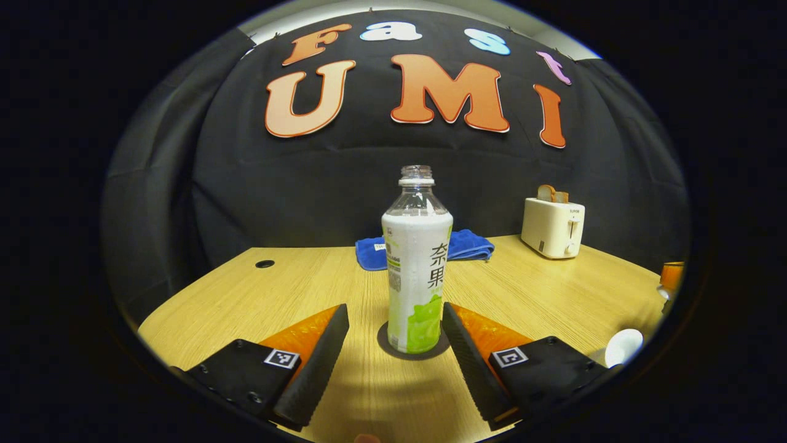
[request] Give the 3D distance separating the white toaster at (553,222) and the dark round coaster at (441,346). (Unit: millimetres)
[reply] 452
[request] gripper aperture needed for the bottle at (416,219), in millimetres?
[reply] 49
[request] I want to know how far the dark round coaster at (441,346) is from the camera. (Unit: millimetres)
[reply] 194
